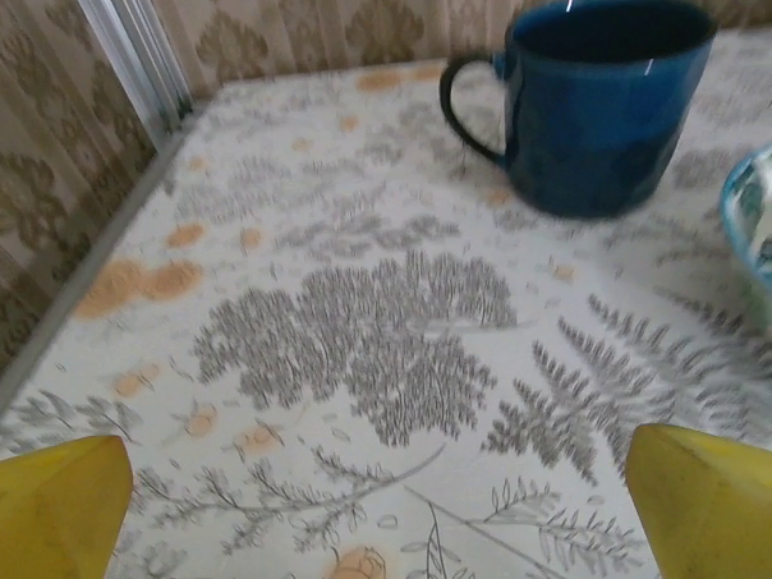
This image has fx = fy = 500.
Prompt: If the photo were mistakenly rotated 180 degrees and then flipped left-to-right, which side of centre would the blue mug be on, left or right?
(A) right
(B) left
Response: A

Prompt: Fill the blank with left or right so the sentence is incorrect for the camera view: 'The gripper is not to the ___ of the blue mug.'
(A) right
(B) left
Response: B

Prompt: Which way does the leaf-patterned bowl at (744, 194) travel if it's shoved outward, away from the photo's middle, left or right?
(A) right
(B) left
Response: A

